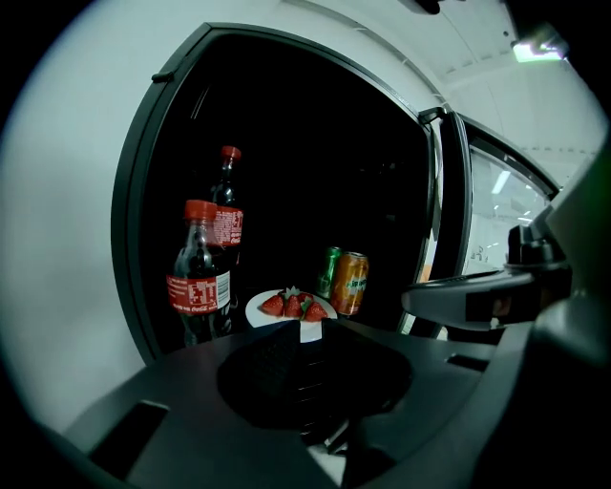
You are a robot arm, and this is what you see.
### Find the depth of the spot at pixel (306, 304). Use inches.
8.7 in

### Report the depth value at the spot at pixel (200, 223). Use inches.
4.1 in

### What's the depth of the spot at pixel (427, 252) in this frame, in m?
0.189 m

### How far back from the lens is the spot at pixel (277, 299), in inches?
8.6 in

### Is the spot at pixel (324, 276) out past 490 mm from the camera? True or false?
False

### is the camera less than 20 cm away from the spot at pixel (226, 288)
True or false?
True

